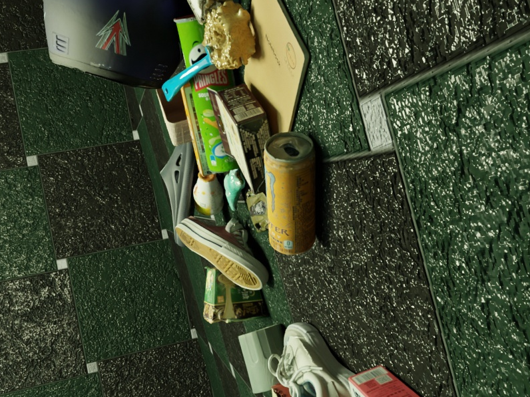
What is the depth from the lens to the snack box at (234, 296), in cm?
120.5
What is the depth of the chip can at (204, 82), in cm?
92.1
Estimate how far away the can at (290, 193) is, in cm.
71.6
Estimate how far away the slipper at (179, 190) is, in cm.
129.3
